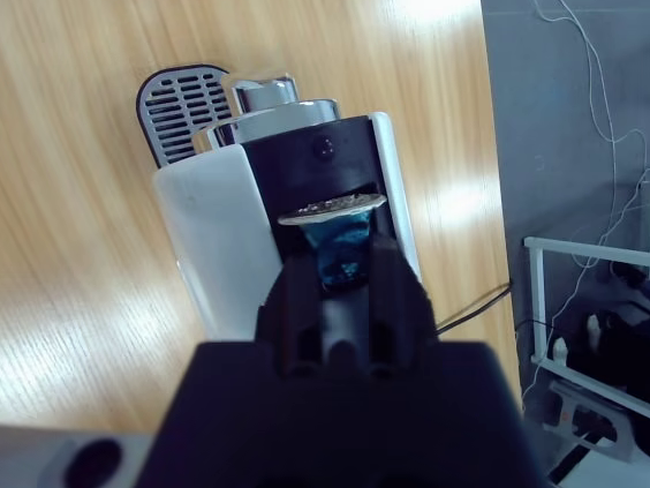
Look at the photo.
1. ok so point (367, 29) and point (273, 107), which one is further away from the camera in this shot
point (367, 29)
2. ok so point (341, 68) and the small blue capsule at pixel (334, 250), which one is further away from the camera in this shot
point (341, 68)
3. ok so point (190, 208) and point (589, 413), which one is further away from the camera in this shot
point (589, 413)
